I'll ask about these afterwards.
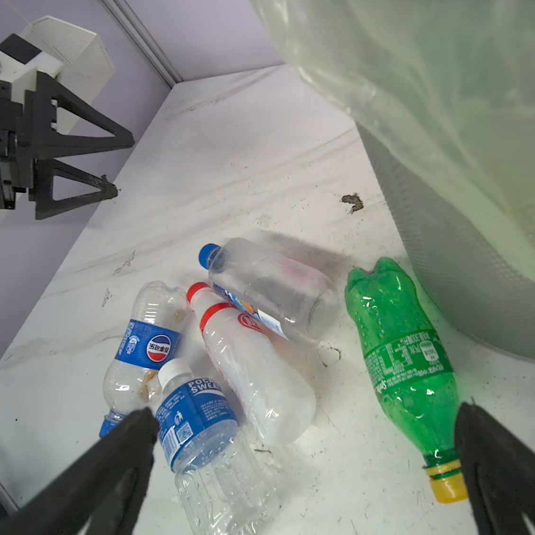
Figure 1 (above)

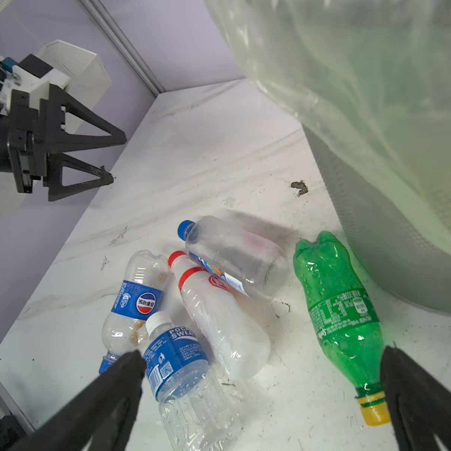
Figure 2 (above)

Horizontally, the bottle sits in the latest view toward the right.
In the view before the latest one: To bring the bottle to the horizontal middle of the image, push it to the left.
